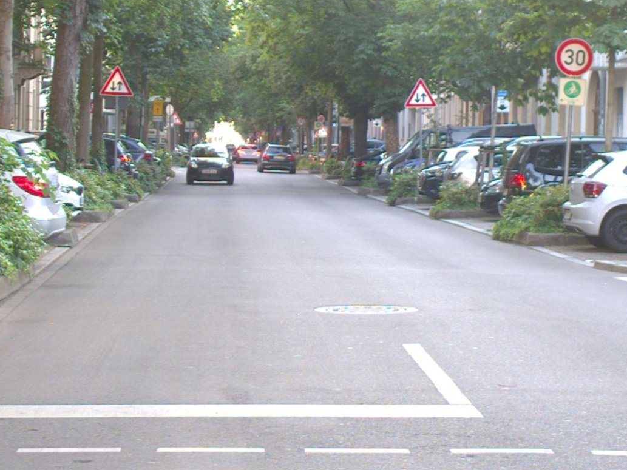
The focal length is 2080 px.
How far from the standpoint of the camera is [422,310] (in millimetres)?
17593

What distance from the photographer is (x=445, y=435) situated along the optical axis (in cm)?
1052

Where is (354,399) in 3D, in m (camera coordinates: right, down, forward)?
(0.23, 0.94, 11.90)

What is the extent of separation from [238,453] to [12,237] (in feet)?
30.4

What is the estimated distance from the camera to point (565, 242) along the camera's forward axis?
3062 centimetres

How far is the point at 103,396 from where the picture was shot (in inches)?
471

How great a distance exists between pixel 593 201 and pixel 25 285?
12.1m

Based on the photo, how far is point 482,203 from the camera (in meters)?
43.0

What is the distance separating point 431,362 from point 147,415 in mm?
2995

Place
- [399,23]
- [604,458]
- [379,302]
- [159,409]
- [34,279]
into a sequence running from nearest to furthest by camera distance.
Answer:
[604,458] → [159,409] → [379,302] → [34,279] → [399,23]

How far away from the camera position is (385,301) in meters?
18.3

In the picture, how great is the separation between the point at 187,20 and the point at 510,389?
43.1 metres

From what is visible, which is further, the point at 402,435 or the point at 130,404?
the point at 130,404

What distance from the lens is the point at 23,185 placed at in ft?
73.5

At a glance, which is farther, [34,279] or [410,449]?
[34,279]

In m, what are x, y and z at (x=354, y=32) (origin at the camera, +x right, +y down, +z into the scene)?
(1.51, -7.36, 75.94)

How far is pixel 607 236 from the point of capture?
94.2 feet

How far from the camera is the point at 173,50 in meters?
60.7

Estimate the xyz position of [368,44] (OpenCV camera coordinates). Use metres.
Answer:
(1.75, -6.06, 66.45)

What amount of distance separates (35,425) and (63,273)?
1166cm

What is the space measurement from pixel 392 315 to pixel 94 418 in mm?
6251

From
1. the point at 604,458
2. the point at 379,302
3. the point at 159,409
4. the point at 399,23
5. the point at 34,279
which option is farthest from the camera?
the point at 399,23
